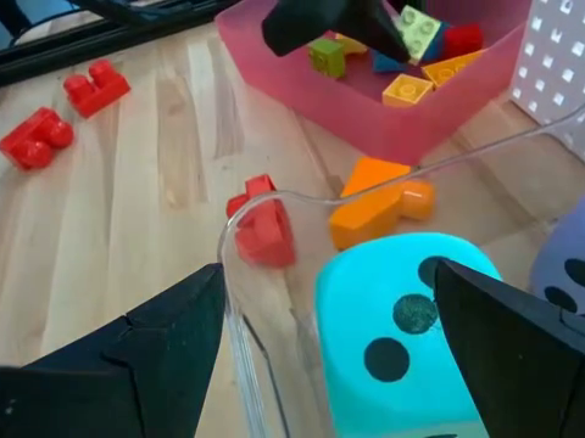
**Question:** If a horizontal line swept up the image from its bottom edge, which would it touch first, the red plastic brick at x=93, y=95 or the teal die at x=394, y=381?
**Answer:** the teal die

**Question:** To avoid crossing, the arm entering from the image's right edge should take which object, the teal die at x=394, y=381 or the red plastic brick at x=93, y=95?
**Answer:** the teal die

**Question:** Quick one: tapping the teal die at x=394, y=381 to move it farther from the red plastic brick at x=93, y=95. left or right side, as seen in the image?
**Answer:** left

**Question:** With the camera held level facing south, which way from centre lies the pink tray at x=394, y=134, east or west?
**Answer:** west

